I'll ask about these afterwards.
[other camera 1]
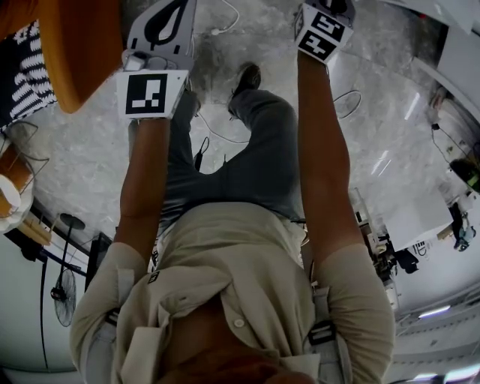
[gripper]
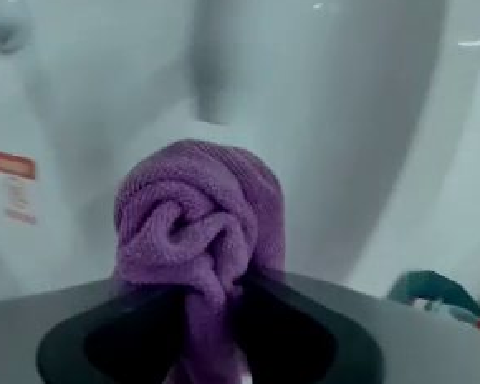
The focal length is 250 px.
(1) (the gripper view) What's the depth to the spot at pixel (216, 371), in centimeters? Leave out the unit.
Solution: 10.9
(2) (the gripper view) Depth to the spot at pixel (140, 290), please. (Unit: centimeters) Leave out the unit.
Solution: 9.0
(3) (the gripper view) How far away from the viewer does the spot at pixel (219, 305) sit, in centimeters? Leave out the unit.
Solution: 10.4
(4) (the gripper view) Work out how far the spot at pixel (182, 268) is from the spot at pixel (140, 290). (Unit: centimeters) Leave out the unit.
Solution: 1.9
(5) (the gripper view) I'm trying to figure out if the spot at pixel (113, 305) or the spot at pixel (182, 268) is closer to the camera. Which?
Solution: spot at pixel (113, 305)
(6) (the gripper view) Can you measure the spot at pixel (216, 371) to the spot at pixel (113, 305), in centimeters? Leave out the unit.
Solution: 6.5
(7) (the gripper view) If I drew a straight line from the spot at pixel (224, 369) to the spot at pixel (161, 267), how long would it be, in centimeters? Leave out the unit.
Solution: 6.1
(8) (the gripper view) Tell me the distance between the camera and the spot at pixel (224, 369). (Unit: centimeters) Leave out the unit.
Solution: 11.0
